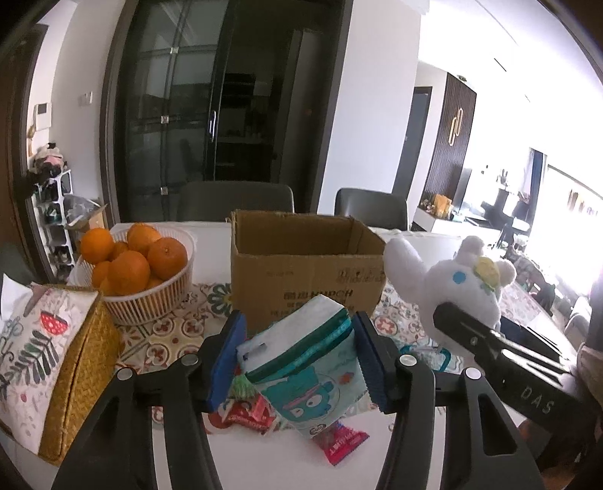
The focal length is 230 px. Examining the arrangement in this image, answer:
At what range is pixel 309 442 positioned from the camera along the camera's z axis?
0.205 m

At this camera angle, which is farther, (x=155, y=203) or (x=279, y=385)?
(x=155, y=203)

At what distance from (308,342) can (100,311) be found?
30.6 cm

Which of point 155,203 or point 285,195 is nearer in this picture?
point 285,195

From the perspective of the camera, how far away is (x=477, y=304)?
0.120 meters

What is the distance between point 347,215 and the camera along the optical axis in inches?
33.53

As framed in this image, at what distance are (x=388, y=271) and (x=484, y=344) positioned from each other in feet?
0.293

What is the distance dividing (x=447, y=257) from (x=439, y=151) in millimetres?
2481

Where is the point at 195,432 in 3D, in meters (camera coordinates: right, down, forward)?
(-0.028, 0.048, 0.042)

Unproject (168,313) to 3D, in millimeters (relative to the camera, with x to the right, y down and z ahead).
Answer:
(-230, 117, 346)

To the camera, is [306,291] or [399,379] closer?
[399,379]

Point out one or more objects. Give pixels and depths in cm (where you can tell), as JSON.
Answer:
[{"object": "open cardboard box", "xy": [304, 271], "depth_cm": 29.0}, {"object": "woven tissue holder", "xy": [54, 359]}, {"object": "plush", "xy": [456, 283], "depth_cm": 13.0}, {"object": "teal tissue pack", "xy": [301, 362], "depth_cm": 9.1}]

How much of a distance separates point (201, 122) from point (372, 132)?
3.766ft

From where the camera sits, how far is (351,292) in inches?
13.15

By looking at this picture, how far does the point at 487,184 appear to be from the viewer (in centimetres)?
274.5

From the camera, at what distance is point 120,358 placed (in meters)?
0.241

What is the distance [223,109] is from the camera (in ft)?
6.924

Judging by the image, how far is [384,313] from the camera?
43.5 cm
